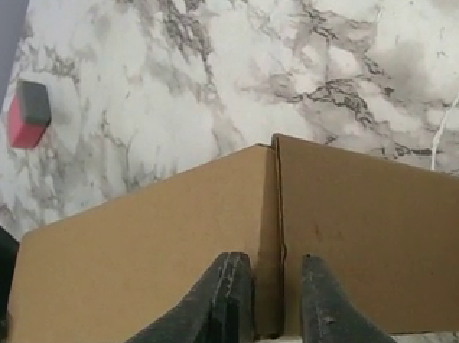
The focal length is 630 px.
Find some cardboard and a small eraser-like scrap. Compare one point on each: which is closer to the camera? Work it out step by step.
Cardboard: at (296, 198), depth ≈ 15.9 cm
Small eraser-like scrap: at (28, 117), depth ≈ 52.8 cm
Compare the depths: 15.9 < 52.8
Closer: cardboard
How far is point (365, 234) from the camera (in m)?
0.173
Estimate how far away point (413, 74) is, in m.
0.245
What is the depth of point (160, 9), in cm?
40.7
